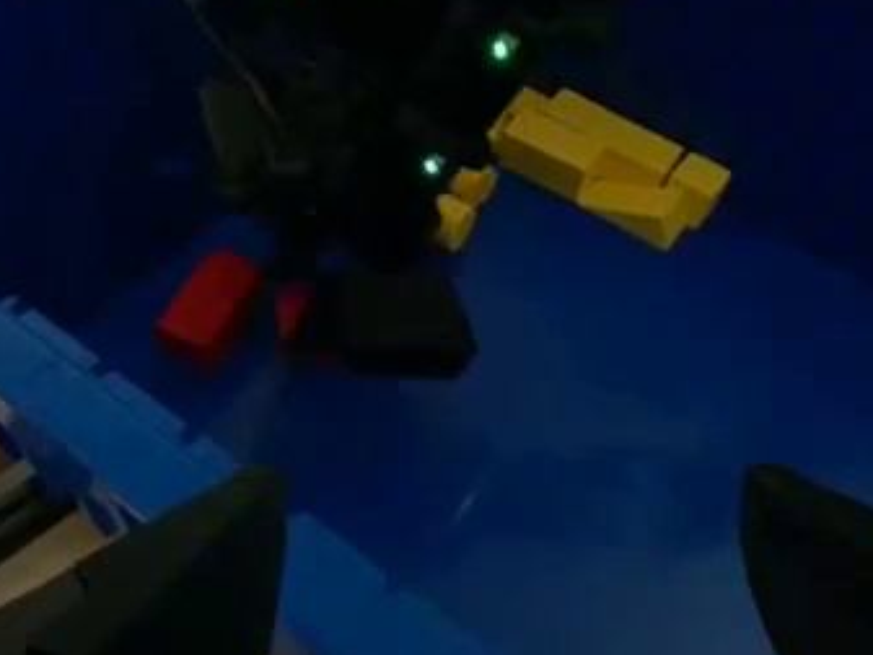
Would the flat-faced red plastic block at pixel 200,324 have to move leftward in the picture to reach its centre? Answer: no
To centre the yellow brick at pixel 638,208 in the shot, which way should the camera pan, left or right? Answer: right
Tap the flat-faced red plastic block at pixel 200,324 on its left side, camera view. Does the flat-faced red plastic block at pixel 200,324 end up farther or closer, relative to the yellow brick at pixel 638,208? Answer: closer
